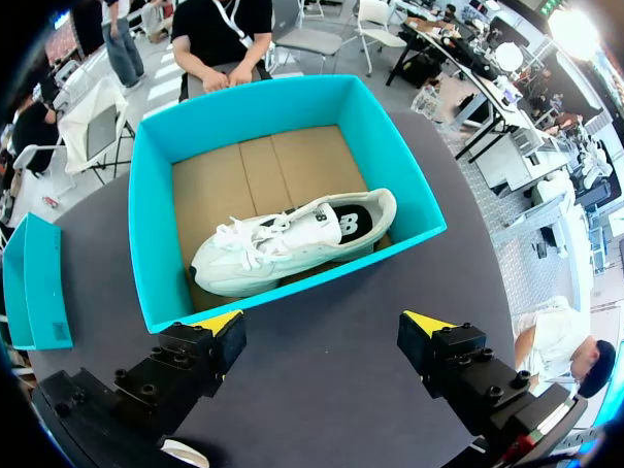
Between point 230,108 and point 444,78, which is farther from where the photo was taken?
point 444,78

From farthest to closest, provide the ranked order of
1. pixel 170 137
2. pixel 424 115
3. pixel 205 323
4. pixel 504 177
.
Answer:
pixel 504 177
pixel 424 115
pixel 170 137
pixel 205 323

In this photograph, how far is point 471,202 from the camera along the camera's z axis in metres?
0.446

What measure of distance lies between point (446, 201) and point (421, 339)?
1.474 ft

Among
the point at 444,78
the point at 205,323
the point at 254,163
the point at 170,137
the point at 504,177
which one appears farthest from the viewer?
the point at 444,78

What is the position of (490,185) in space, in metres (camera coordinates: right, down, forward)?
(1.730, -0.489, 1.552)

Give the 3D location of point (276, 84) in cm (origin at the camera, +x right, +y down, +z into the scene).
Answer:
(-5.8, -23.4, 27.8)

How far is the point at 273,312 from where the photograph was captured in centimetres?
31.6

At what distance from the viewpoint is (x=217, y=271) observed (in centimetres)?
25.4

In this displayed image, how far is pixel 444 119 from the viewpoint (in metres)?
1.701

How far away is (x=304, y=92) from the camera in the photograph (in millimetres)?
313

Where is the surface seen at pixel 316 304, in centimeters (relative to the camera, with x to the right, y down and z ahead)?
(0.6, 11.1, 32.9)

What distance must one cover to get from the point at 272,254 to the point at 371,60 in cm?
269.5

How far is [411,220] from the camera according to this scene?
0.995 ft

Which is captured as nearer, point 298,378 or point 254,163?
point 298,378

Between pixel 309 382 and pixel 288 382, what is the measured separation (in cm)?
3.5

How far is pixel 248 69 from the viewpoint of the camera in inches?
26.41

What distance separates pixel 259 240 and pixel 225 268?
0.188 feet

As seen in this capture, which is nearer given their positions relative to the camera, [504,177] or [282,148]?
[282,148]

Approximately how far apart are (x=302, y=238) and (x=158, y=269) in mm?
190

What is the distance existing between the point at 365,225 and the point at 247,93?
0.279 m

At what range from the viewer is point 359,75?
169.6cm

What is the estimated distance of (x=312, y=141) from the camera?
15.95 inches
